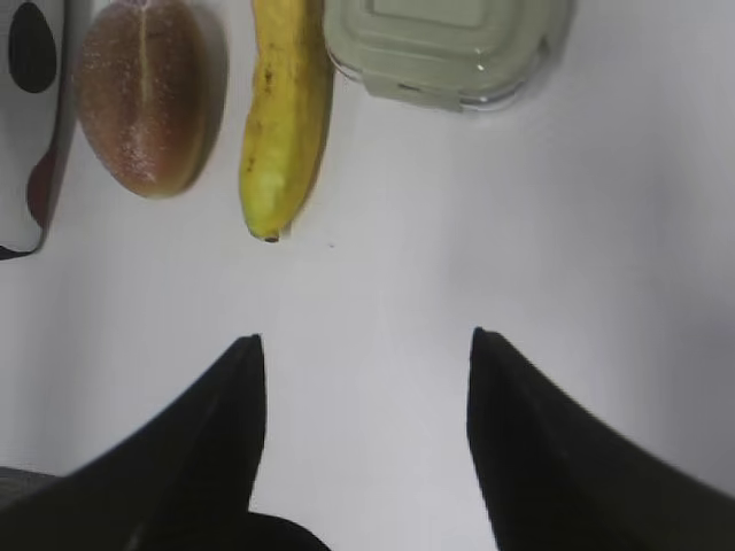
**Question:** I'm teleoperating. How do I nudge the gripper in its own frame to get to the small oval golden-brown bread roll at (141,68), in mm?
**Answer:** left 110, up 40, forward 208

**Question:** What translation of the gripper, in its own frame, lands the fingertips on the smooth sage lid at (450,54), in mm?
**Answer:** right 40, up 51, forward 153

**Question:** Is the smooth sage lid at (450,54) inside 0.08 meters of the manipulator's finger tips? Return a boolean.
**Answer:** false

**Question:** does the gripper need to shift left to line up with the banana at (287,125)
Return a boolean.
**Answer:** true

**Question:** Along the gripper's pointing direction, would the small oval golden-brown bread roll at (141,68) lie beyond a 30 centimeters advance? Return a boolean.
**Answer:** false

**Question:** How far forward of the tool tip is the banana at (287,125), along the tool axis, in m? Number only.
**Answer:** 0.190

